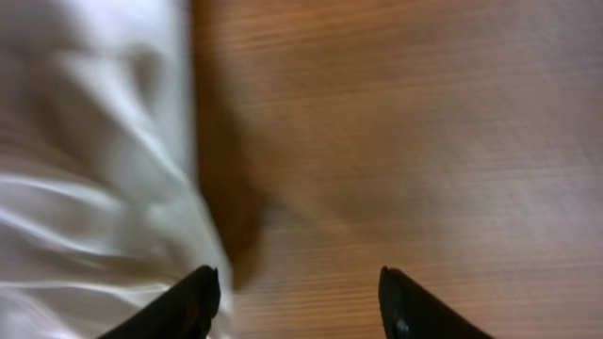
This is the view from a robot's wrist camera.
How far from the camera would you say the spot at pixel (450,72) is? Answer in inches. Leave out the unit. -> 4.8
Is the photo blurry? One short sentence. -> Yes, the photo is blurry.
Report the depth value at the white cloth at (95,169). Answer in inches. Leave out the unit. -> 5.8
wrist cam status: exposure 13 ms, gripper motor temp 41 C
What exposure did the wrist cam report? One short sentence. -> The wrist cam reported an exposure of 13 ms.
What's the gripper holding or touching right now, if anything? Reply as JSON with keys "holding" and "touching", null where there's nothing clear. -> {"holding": null, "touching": null}
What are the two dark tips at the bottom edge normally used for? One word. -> Gripping
